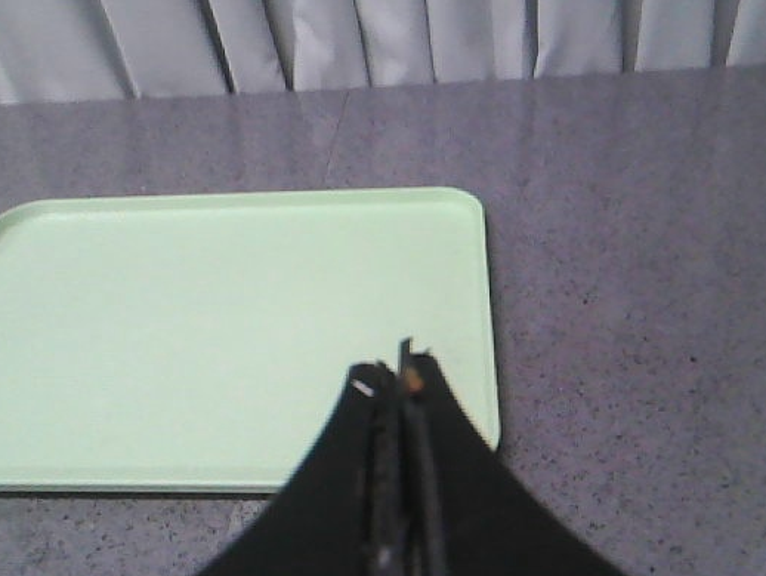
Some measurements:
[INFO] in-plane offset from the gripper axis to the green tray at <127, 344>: 159 millimeters to the left, then 157 millimeters down
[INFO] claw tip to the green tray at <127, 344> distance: 367 millimeters
